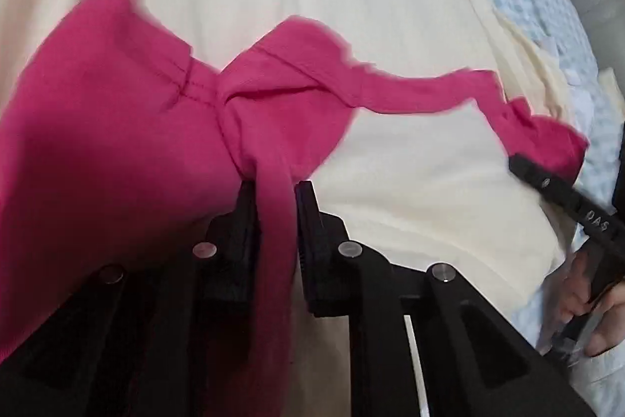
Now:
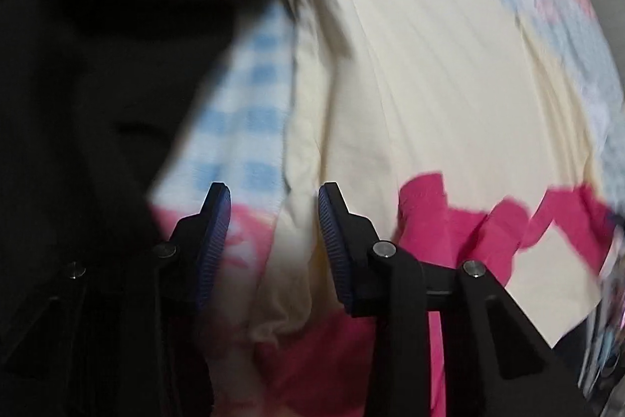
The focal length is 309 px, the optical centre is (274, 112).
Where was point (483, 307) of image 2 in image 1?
on the gripper
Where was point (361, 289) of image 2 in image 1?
on the gripper
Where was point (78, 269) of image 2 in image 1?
on the gripper
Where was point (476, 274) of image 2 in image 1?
on the gripper
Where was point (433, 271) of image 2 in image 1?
on the gripper
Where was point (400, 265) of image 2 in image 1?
on the gripper
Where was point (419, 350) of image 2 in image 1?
on the gripper
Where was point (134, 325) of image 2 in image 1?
on the gripper
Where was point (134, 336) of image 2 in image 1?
on the gripper
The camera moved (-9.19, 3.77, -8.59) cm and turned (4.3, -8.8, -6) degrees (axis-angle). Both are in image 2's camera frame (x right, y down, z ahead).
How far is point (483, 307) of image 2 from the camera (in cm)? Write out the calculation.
Match in image 1: it moves with the camera, so can't triangulate
Depth ≈ 5.0 cm
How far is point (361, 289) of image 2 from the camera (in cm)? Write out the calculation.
Match in image 1: it moves with the camera, so can't triangulate
Depth ≈ 6.6 cm
